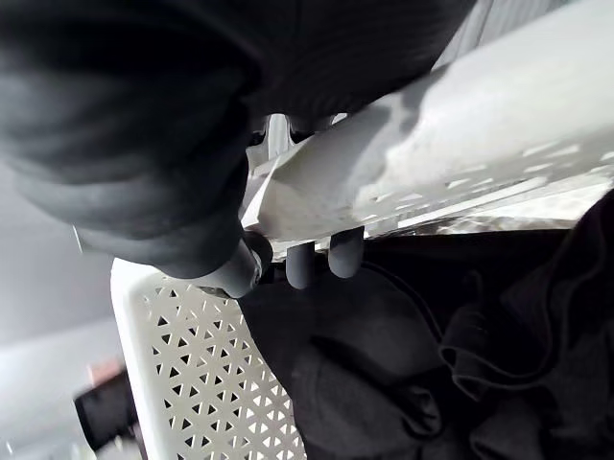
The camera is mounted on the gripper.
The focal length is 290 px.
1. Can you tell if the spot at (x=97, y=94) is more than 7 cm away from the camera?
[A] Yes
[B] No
B
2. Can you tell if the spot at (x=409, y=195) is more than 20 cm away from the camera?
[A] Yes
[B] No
B
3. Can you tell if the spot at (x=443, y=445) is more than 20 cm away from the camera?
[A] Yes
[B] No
B
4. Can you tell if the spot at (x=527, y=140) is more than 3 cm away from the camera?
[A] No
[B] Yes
B
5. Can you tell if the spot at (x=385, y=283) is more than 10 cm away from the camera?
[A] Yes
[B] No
A
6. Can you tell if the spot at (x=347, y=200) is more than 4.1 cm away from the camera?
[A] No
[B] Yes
B
